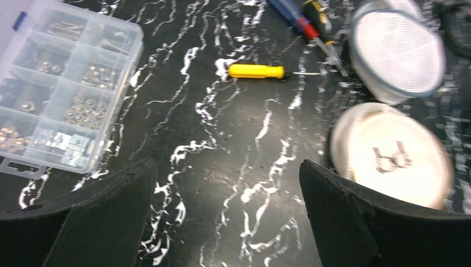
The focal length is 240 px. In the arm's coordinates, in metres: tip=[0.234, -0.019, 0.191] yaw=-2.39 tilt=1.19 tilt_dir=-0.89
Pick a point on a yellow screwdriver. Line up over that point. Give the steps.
Yellow screwdriver: at (241, 70)
Going straight down, the gripper lands at: (204, 189)
Gap right in the image: about 0.046 m
Gap up in the image: about 0.171 m
Image right, in the arm's axes = (cos(yaw), sin(yaw)) = (cos(-2.39), sin(-2.39)) = (-0.731, -0.683)
Image up, in the arm's axes = (-sin(yaw), cos(yaw)) = (0.683, -0.731)
Move = gap right * image right + gap up * image up = 0.046 * (-0.731, -0.683) + 0.171 * (0.683, -0.731) = (0.083, -0.156) m
Target = tip + move = (0.234, -0.019) + (0.083, -0.156) = (0.317, -0.175) m
Length of the move = sqrt(0.083^2 + (-0.156)^2) = 0.177 m
Lined up to begin with (within 0.02 m)? 0.177 >= 0.02, so no
